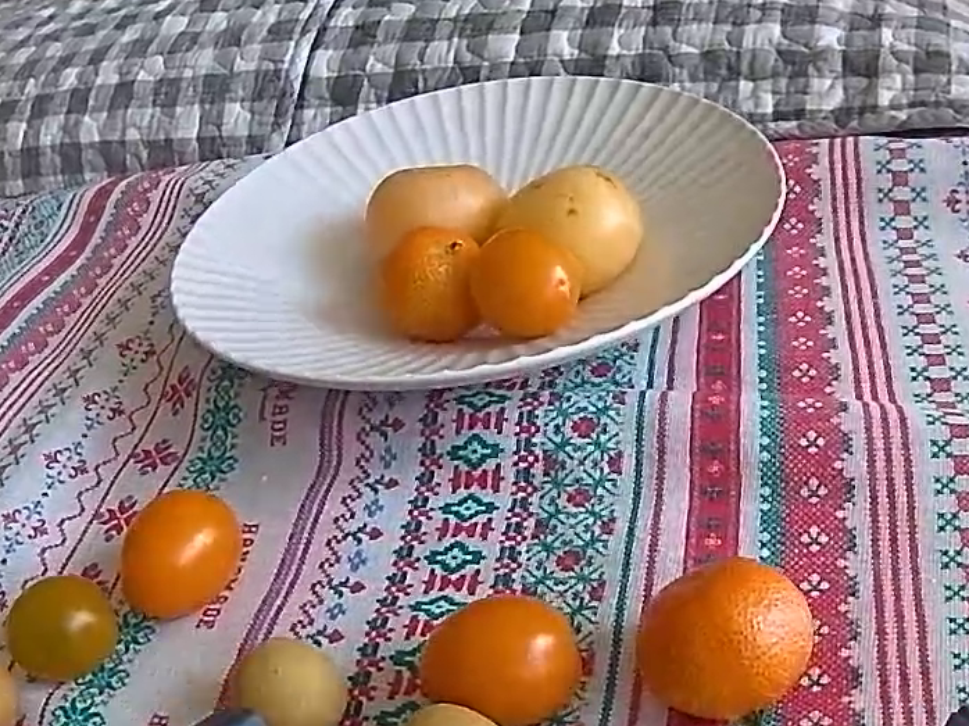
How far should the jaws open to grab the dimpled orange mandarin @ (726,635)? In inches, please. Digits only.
1.6
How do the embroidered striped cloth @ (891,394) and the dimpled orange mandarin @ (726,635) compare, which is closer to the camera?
dimpled orange mandarin
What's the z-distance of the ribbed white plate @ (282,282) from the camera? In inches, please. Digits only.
13.8
